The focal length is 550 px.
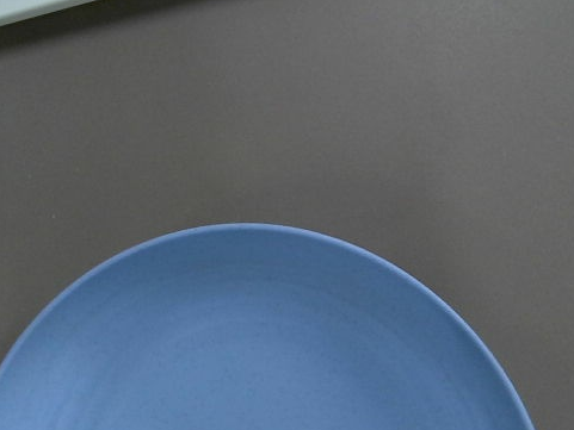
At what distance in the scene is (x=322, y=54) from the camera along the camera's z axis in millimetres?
247

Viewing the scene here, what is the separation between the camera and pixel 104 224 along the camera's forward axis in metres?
0.251

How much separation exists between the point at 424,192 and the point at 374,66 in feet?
0.199

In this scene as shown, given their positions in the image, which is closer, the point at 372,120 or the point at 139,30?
the point at 372,120

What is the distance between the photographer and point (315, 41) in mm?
248

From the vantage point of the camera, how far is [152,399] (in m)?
0.235

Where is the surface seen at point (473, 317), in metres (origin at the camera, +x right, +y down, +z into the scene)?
(0.076, 0.042, 0.224)

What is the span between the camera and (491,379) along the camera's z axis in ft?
0.677

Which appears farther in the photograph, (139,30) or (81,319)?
(139,30)

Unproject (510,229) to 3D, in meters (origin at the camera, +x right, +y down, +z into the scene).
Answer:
(0.093, 0.006, 0.226)

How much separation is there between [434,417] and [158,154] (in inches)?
6.44

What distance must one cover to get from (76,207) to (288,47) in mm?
121

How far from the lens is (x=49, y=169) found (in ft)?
0.850

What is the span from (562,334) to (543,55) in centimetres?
11.8

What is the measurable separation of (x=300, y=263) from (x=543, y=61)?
0.136m

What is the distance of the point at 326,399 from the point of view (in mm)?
225

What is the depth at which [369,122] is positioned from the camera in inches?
9.45

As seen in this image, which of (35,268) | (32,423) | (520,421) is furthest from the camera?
(35,268)

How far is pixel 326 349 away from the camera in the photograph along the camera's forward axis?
0.227 meters

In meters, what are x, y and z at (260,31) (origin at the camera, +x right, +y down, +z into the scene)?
(-0.012, -0.084, 0.253)

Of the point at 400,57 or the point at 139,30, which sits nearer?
the point at 400,57

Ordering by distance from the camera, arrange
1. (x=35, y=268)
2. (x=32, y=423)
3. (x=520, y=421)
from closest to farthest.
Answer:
(x=520, y=421), (x=32, y=423), (x=35, y=268)

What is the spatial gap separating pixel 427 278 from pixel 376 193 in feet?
0.137
